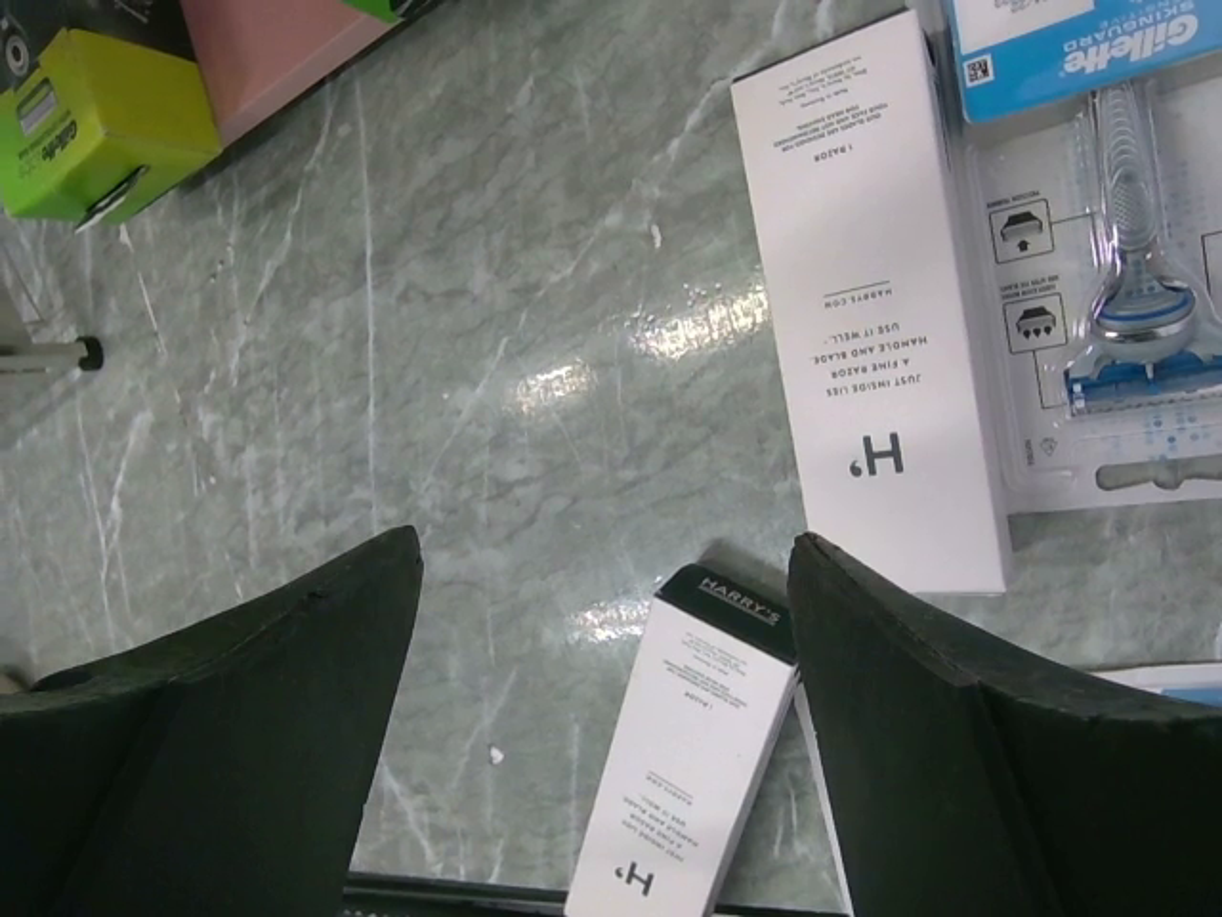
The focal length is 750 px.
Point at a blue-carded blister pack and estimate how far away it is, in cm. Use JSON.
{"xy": [1028, 52], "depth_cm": 20.1}
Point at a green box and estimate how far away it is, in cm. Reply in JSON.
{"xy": [107, 125], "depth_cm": 31.3}
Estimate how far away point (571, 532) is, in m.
0.330
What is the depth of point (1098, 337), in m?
0.212
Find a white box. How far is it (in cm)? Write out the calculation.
Pixel: (854, 205)
Endpoints: (776, 333), (968, 299)
Apparent span = sqrt((968 - 776)^2 + (333 - 299)^2) = 195 px
Real span ≈ 5.6 cm
Depth = focal length * real span / apparent span = 750 * 5.6 / 195 = 21.5 cm
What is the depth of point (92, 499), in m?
0.533
